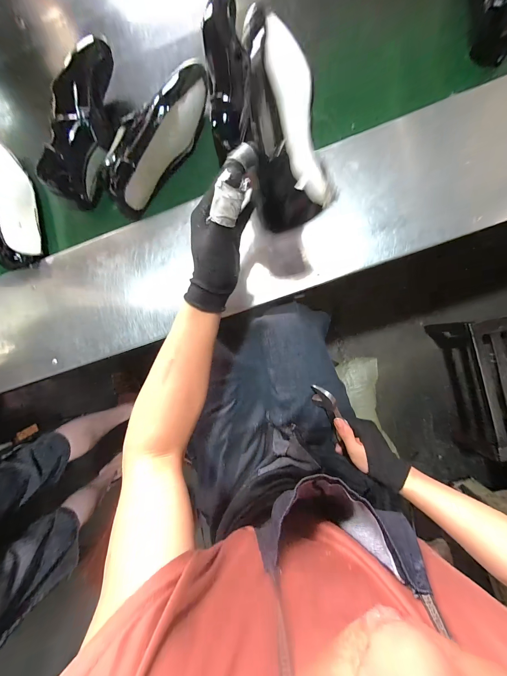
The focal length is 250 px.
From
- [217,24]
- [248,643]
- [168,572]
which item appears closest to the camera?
[248,643]

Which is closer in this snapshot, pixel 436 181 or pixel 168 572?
pixel 168 572

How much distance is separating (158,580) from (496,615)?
0.287 metres

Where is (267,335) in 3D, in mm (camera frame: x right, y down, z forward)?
(26, -5, 463)

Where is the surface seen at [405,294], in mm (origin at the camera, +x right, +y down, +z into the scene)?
(655, -185, 1083)

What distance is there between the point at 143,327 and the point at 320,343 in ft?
1.096

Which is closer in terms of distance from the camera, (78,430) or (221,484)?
(221,484)

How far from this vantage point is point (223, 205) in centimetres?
22.3

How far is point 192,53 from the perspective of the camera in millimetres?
506

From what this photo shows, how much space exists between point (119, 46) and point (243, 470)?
2.867 feet

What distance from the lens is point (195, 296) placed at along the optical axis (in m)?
0.286

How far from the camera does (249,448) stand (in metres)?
0.515

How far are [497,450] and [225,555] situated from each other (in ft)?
3.330

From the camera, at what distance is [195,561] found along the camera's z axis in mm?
231

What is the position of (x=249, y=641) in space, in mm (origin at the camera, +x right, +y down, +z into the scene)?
(-3, 220, 182)

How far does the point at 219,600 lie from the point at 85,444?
0.846 metres

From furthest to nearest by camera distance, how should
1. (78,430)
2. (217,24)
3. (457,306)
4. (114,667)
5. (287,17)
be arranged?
1. (457,306)
2. (78,430)
3. (287,17)
4. (217,24)
5. (114,667)

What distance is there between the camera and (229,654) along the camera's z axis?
0.173m

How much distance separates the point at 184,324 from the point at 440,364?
1.203 metres

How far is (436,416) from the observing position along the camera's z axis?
110.2cm

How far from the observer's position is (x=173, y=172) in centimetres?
48.9

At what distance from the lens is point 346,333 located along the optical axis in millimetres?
1146

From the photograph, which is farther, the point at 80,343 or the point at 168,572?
the point at 80,343
